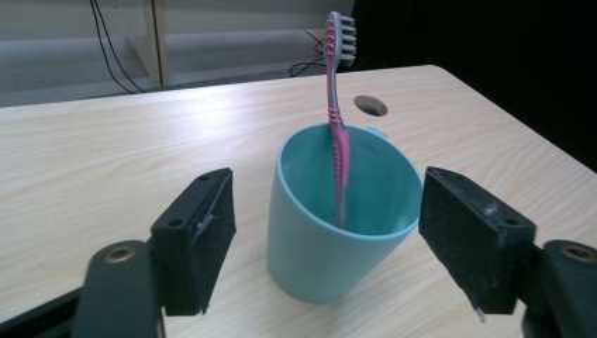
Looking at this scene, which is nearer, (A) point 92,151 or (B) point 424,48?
(A) point 92,151

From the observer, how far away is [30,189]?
22.8cm

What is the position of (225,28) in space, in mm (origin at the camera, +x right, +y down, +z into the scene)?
(-326, -638, 1388)

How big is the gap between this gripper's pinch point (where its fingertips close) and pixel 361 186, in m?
0.115

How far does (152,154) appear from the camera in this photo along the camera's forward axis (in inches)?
10.96

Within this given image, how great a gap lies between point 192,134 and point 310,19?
1534mm

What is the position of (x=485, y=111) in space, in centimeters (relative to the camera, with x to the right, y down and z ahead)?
(30.4, -9.2, 49.1)

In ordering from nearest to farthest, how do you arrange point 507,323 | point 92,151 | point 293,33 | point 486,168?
1. point 507,323
2. point 92,151
3. point 486,168
4. point 293,33

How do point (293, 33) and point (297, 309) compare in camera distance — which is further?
point (293, 33)

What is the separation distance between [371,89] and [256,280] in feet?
1.125

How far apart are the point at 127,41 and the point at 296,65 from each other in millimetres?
914

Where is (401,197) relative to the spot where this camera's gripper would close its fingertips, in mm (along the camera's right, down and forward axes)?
(55, 12, 79)

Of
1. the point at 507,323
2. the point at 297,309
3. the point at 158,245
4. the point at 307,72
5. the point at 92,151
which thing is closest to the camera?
the point at 158,245

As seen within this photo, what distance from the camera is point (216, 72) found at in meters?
1.567

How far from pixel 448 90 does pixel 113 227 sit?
523 millimetres

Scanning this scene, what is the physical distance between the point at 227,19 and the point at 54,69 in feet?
2.482

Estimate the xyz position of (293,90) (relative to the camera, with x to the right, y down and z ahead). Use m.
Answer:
(-0.005, -0.104, 0.409)

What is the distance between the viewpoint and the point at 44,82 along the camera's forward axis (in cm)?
120.6

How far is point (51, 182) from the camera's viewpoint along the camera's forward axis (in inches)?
9.27

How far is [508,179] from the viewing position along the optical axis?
1.228 ft

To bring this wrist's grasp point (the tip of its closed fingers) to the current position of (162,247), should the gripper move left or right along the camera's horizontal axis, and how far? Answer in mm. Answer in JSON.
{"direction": "left", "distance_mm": 40}

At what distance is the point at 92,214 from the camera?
0.225 m

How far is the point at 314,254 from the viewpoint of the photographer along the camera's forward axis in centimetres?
16.1

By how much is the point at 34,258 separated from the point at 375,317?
0.232 meters

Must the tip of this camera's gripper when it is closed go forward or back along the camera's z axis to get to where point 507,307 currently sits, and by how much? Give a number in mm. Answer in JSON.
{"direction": "back", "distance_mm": 42}

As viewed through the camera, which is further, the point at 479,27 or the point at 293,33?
the point at 293,33

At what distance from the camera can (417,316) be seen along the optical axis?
0.740 ft
